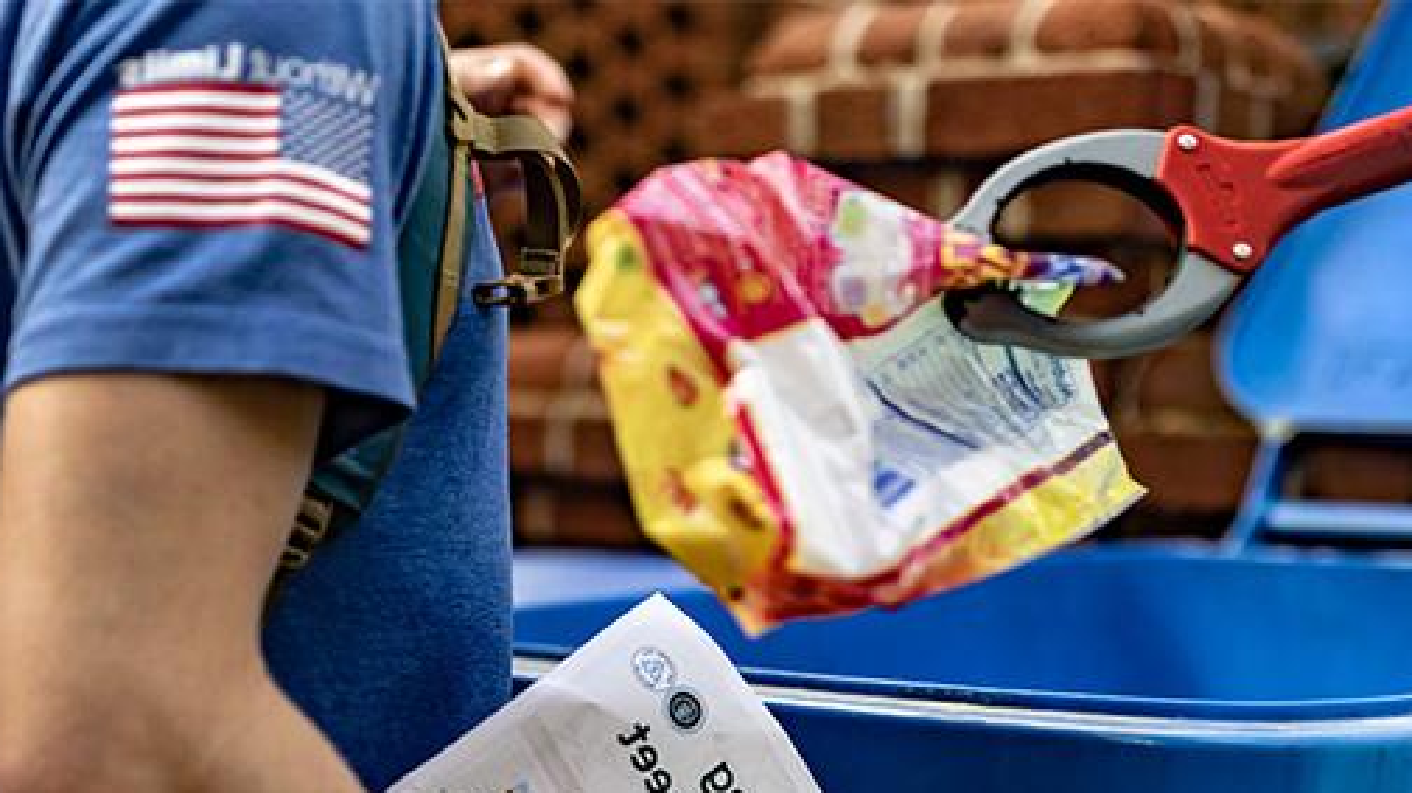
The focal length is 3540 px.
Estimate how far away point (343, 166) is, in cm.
119.7
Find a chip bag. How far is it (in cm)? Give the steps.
Pixel: (830, 390)
Endpoints: (589, 256), (1088, 531)
Span in the image = sqrt((1088 - 589)^2 + (531 - 256)^2) = 570 px
Physical span: about 20.6 cm
Distance from the camera = focal length * physical span / span in the image = 3540 * 20.6 / 570 = 127.9 cm
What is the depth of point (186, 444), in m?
1.169
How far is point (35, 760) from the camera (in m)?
1.180
